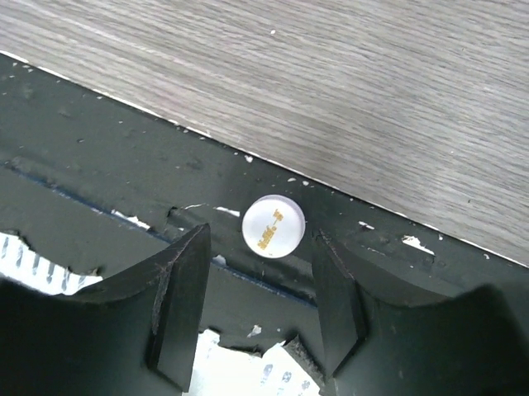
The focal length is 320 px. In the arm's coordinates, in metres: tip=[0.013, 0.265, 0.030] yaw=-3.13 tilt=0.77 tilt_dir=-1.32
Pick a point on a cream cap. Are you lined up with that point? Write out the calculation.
Cream cap: pixel (274, 225)
Where the gripper would land if lowered vertically: (263, 232)
Error right in the picture ≈ 0.006 m
Error up in the picture ≈ 0.004 m
Picture right, in the arm's axes = (cos(yaw), sin(yaw)) = (cos(-3.13), sin(-3.13)) = (-1.000, -0.012)
Picture up, in the arm's axes = (-sin(yaw), cos(yaw)) = (0.012, -1.000)
Move = error right * picture right + error up * picture up = 0.006 * (-1.000, -0.012) + 0.004 * (0.012, -1.000) = (-0.006, -0.004) m
Target = tip + move = (0.013, 0.265) + (-0.006, -0.004) = (0.007, 0.261) m
Distance to move = sqrt((-0.006)^2 + (-0.004)^2) = 0.007 m
Lined up (within 0.02 m)? 0.007 < 0.02, so yes
